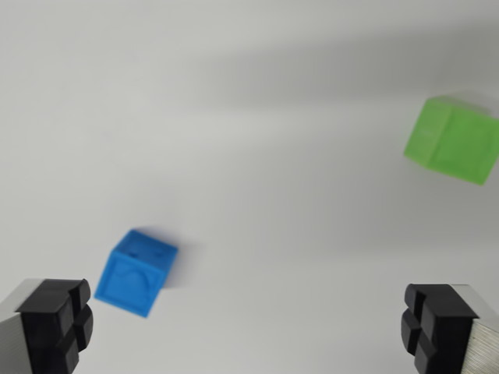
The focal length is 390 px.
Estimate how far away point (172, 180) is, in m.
0.395
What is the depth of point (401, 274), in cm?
41.6
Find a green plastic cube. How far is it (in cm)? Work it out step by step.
Pixel: (454, 138)
Opposite edges: (443, 172), (469, 107)
Size in pixels = √((469 - 443)² + (172 - 107)²) = 70 px
Actual size ≈ 5.5 cm
Depth = focal length · actual size / size in pixels = 390 · 5.5 / 70 = 30.6 cm
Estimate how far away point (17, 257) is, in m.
0.423
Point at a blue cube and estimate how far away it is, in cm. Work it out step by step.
Pixel: (139, 264)
Opposite edges: (121, 308), (150, 237)
Size in pixels = √((150 - 121)² + (308 - 237)²) = 77 px
Actual size ≈ 7.3 cm
Depth = focal length · actual size / size in pixels = 390 · 7.3 / 77 = 37.0 cm
